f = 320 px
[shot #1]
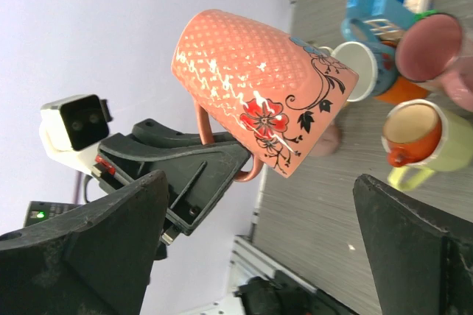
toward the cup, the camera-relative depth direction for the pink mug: closer
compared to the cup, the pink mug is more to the right in this shot.
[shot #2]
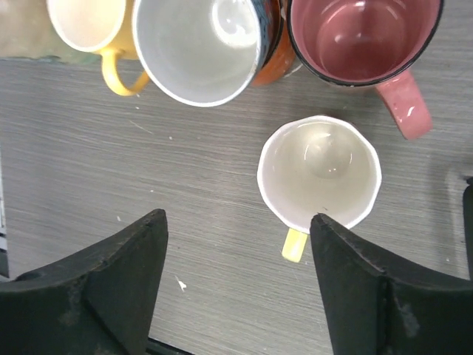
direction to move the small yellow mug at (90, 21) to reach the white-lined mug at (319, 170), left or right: right
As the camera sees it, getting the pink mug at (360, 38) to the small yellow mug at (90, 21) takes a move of 23.4 centimeters to the left, 0.5 centimeters up and 2.1 centimeters back.
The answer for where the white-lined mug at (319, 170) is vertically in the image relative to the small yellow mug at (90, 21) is down.
